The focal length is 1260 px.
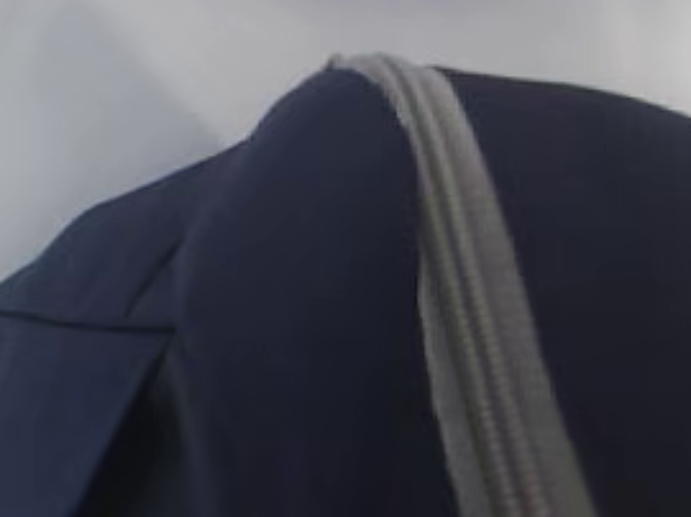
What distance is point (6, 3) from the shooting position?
13.29 inches

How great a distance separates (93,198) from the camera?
1.102ft

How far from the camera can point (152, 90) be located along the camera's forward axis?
340 mm

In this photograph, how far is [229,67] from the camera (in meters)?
0.34

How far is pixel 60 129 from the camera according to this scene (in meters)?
0.34

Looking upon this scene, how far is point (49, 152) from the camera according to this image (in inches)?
13.19

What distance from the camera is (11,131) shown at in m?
0.33

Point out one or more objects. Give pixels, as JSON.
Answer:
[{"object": "zipper", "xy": [495, 451]}]
